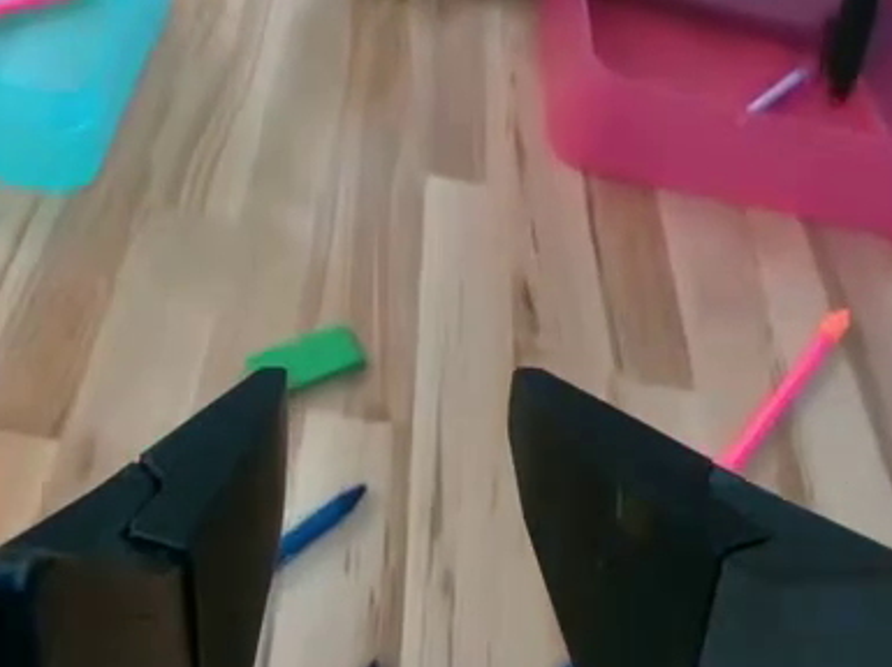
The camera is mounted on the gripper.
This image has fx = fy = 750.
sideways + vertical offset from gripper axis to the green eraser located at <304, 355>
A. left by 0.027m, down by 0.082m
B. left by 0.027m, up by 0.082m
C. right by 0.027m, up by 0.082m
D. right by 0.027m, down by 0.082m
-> A. left by 0.027m, down by 0.082m
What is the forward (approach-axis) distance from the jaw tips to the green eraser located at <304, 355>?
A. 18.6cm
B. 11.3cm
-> A. 18.6cm
